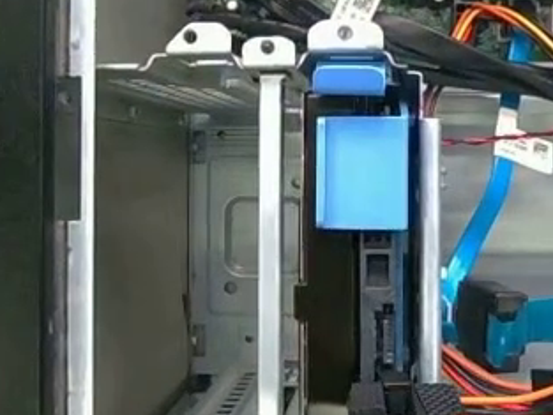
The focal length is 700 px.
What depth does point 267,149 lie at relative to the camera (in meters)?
0.168

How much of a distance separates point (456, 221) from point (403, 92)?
0.157 metres

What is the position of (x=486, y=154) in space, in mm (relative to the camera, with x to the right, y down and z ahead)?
(94, -24, 305)

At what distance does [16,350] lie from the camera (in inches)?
6.28

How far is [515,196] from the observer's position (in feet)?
1.011

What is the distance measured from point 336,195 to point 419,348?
0.145 feet

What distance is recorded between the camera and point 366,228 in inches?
6.38

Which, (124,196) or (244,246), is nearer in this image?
(124,196)

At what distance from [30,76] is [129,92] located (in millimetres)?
77

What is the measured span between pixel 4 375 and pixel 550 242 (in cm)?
23.3

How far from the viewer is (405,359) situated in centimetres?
17.0

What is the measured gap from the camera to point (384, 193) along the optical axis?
16.0cm

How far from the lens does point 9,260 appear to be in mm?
158

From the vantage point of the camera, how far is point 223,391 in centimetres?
28.5

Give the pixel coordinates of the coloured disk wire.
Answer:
(527, 412)

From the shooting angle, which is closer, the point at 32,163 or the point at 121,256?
the point at 32,163

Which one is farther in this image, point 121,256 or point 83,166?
point 121,256

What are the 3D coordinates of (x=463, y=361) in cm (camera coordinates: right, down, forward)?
(5.7, 4.6, 21.1)
